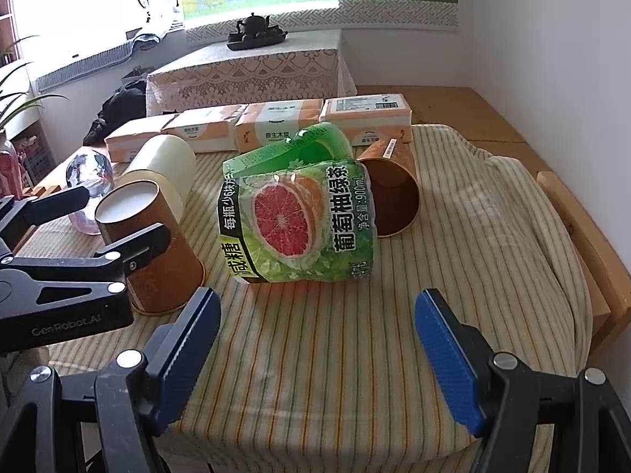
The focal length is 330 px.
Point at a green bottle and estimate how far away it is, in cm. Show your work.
Pixel: (316, 144)
Endpoints: (227, 160), (347, 139)
Size in the image = √((347 - 227)² + (160 - 139)²) = 122 px
Physical size ≈ 11.5 cm
Distance from the camera = focal length · physical size / size in the image = 330 · 11.5 / 122 = 31.1 cm
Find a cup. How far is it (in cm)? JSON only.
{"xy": [163, 285], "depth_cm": 21.7}
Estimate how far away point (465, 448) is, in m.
0.136
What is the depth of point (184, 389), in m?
0.079
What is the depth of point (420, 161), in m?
0.372
